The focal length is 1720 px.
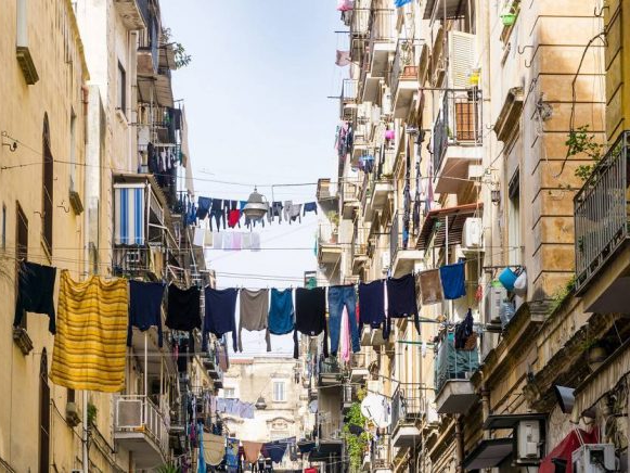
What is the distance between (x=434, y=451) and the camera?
3133cm

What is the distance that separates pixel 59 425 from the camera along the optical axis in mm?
24726

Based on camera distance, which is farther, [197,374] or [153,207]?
[197,374]

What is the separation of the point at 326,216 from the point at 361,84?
85.4 feet

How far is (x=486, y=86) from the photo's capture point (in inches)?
964

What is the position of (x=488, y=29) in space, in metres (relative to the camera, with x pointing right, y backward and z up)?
(2.44, -24.19, 2.91)

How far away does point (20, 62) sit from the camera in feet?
64.5

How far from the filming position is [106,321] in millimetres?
21635

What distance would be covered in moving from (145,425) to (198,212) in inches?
225

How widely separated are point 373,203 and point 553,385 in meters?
26.3

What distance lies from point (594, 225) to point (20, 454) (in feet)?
28.5

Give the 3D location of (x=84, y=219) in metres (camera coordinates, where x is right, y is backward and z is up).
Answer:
(-3.81, -28.32, 0.28)

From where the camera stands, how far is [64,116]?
25.1 meters

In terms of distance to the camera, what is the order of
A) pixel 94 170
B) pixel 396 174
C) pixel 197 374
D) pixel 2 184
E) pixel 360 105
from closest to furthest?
pixel 2 184 < pixel 94 170 < pixel 396 174 < pixel 360 105 < pixel 197 374

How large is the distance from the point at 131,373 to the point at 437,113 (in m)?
11.2

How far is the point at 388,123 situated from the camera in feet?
142

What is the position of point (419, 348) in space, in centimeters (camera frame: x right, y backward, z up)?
(211, -3482, -227)

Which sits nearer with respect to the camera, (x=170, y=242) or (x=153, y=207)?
(x=153, y=207)

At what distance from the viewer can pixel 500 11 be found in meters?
22.8

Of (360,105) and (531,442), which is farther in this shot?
(360,105)

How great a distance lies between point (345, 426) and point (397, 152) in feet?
51.7

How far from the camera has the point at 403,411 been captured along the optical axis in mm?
34442

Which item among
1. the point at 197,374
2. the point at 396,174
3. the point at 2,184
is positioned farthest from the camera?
the point at 197,374
